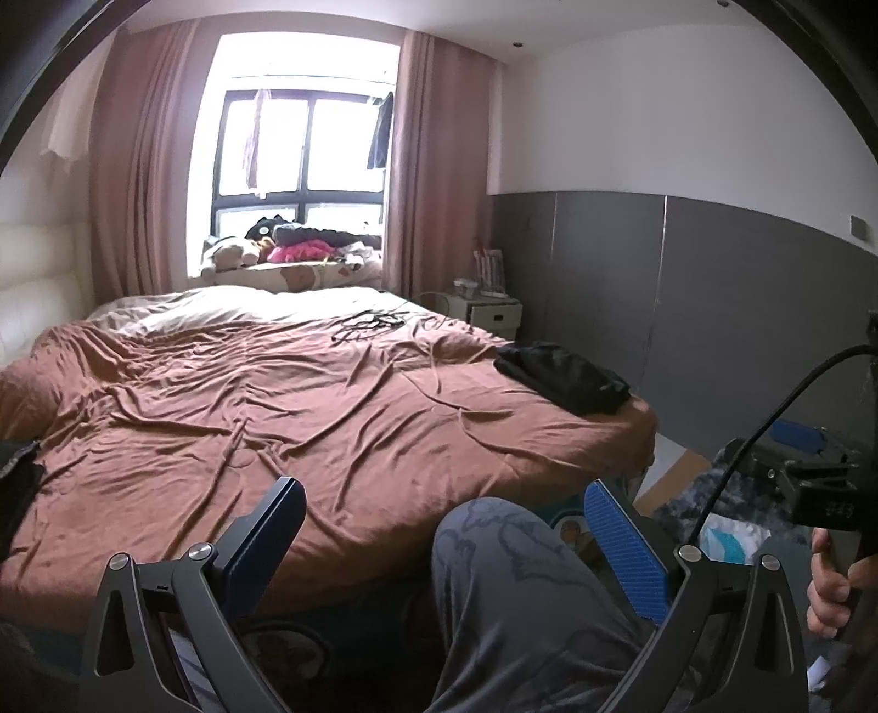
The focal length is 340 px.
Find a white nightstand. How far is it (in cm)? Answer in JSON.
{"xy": [498, 315], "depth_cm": 194.6}
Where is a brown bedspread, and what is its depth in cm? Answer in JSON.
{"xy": [169, 434], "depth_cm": 45.3}
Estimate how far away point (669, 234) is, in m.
1.168
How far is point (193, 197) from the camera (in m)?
1.249
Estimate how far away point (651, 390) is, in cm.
140.5
